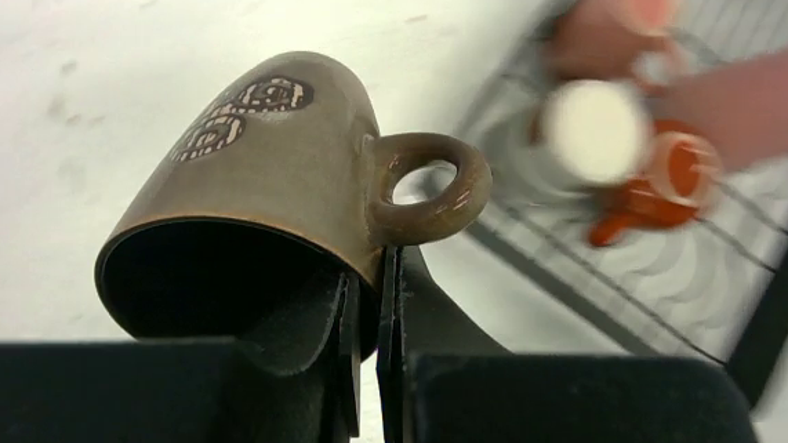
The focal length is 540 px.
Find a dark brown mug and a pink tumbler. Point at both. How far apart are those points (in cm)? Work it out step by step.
Dark brown mug: pixel (272, 192), depth ≈ 10.9 cm
Pink tumbler: pixel (765, 106), depth ≈ 34.0 cm
Gap across the image ≈ 26.2 cm
Depth gap = 34.0 − 10.9 = 23.1 cm
Total distance = √(gap across the image² + depth gap²) = √(26.2² + 23.1²) = 34.9 cm
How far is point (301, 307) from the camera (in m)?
0.095
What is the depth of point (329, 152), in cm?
12.4
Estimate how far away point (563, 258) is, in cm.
42.7
